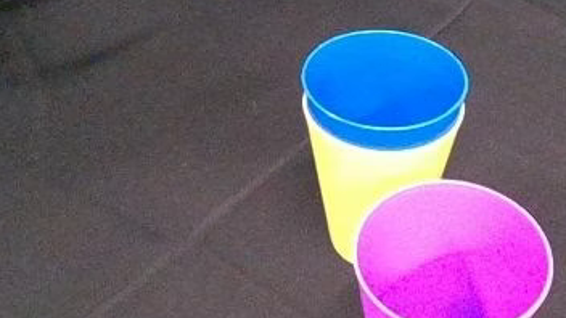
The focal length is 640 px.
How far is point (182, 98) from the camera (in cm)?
37.5
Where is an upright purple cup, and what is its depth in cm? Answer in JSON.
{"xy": [449, 305], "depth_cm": 26.4}
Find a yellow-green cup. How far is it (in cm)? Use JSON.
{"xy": [341, 193], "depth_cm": 25.9}
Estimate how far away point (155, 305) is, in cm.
27.8
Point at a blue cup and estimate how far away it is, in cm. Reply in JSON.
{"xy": [383, 89], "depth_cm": 27.7}
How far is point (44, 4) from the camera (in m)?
0.437
